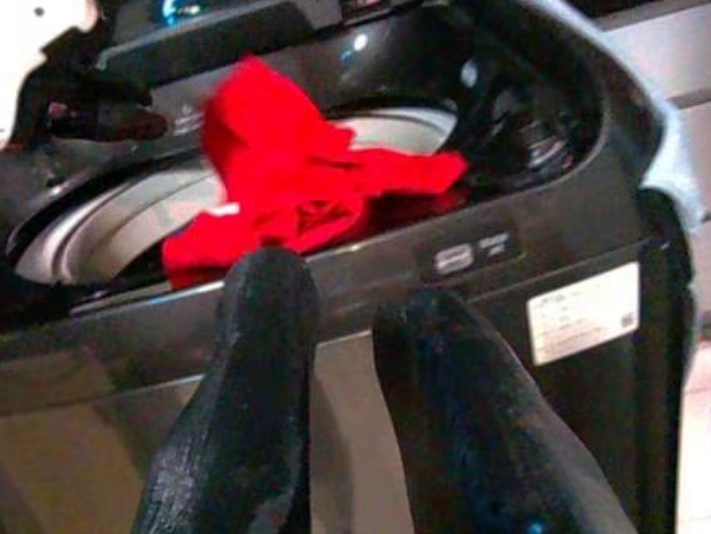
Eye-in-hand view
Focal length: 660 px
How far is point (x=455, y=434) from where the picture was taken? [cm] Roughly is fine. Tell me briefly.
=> Maybe 7 cm.
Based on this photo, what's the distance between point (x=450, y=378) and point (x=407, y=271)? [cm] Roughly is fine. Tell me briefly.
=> Around 26 cm.
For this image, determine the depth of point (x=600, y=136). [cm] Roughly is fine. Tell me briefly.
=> Estimated at 36 cm.
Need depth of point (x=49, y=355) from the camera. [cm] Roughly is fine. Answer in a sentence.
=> I'd say 35 cm.
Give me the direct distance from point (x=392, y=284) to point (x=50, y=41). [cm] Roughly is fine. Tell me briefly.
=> roughly 23 cm
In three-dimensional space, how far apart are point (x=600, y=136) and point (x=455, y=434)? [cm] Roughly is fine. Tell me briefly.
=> Roughly 32 cm.
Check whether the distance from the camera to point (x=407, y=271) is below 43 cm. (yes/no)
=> Yes.
